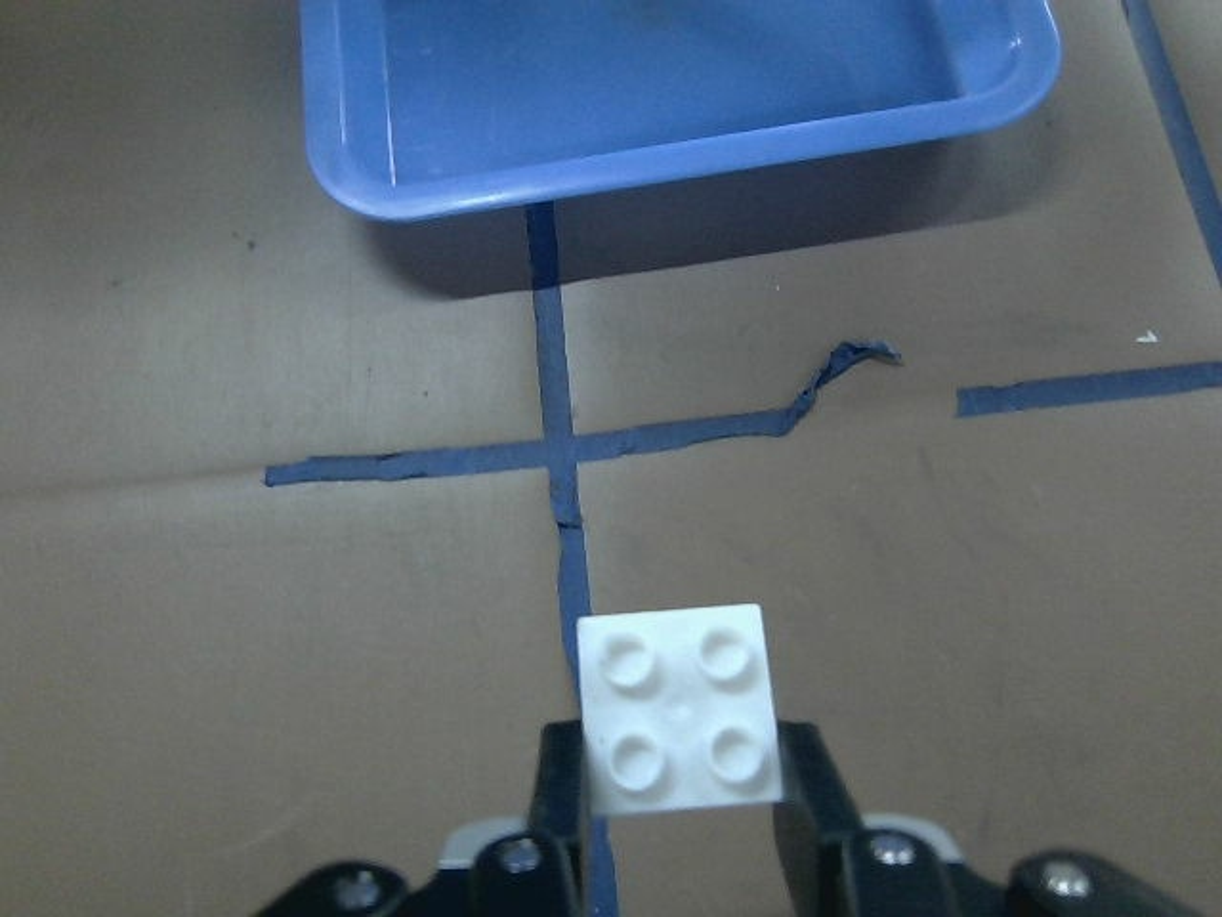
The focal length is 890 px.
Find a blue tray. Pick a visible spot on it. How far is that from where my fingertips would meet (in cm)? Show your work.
Where the fingertips would meet: at (680, 778), depth ~ 16.0 cm
Blue tray: at (447, 106), depth ~ 34.8 cm
Forward = object depth - fingertip depth = 34.8 - 16.0 = 18.8 cm
Right of the fingertips ~ -7.7 cm
Down from the fingertips ~ -19.6 cm
Straight-line distance = sqrt(forward**2 + right**2 + down**2) = sqrt(18.8**2 + (-7.7)**2 + (-19.6)**2) = 28.2 cm
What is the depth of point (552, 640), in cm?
28.2
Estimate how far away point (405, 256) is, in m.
0.327
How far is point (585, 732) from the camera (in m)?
0.146
